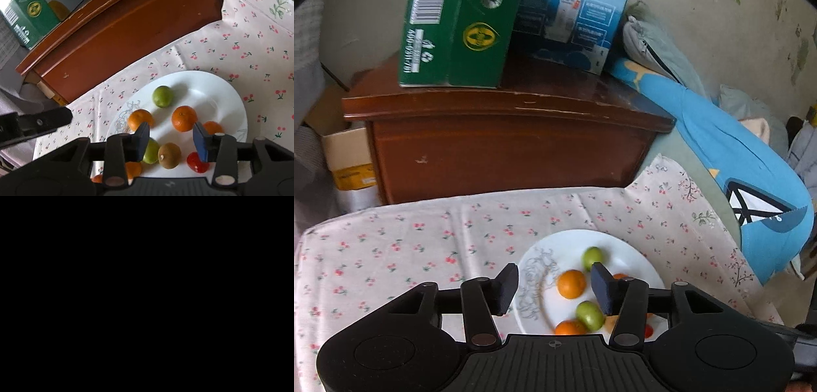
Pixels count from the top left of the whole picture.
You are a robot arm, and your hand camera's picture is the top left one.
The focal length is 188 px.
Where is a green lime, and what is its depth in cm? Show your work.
Position in the image: (162, 96)
Opposite edges: (160, 107), (165, 85)
Size in pixels = √((165 − 160)² + (107 − 85)²) = 23 px
Physical size ≈ 3.3 cm
Depth = focal length × physical size / size in pixels = 188 × 3.3 / 23 = 27.0 cm
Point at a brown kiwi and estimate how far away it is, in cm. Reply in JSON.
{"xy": [169, 155], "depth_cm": 19.6}
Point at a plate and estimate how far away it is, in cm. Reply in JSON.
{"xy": [224, 94], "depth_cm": 23.6}
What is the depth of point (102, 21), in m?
0.32
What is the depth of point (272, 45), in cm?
25.1
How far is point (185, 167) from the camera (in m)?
0.20
